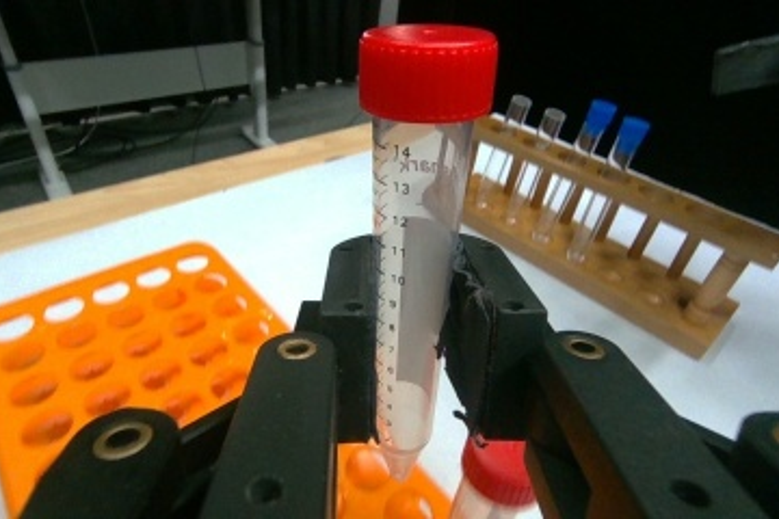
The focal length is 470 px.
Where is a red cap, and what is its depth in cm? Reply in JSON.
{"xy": [427, 63], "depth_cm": 6.0}
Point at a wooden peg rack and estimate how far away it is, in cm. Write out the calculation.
Location: (678, 308)
Opposite edges: (587, 292), (637, 173)
Size in the image = sqrt((637 - 587)**2 + (292 - 173)**2) = 129 px
Real size ~ 9.1 cm
Depth = focal length * real size / size in the image = 470 * 9.1 / 129 = 33.2 cm
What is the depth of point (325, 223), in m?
0.400
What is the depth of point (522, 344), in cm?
7.4
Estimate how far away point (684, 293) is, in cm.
34.0
